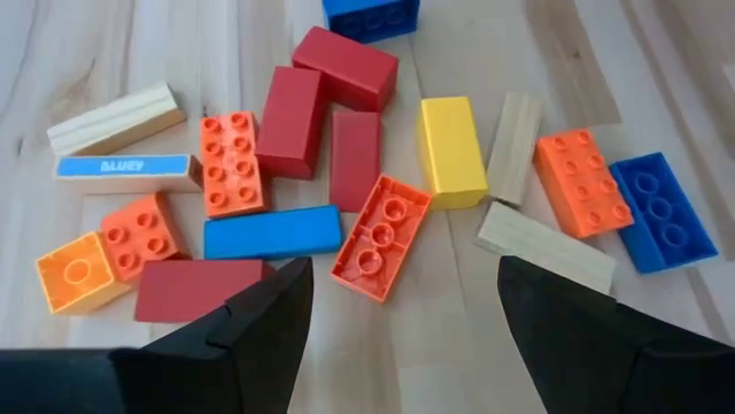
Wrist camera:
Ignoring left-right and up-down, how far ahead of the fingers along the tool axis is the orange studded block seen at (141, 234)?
around 8.6 centimeters
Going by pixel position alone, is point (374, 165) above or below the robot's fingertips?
above
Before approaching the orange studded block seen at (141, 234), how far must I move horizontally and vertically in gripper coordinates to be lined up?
left: 13.4 centimeters, down: 2.5 centimeters
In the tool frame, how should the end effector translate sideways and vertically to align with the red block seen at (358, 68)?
left: 1.8 centimeters, up: 5.9 centimeters
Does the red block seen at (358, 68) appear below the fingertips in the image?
nope
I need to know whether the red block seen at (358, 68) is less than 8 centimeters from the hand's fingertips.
nope
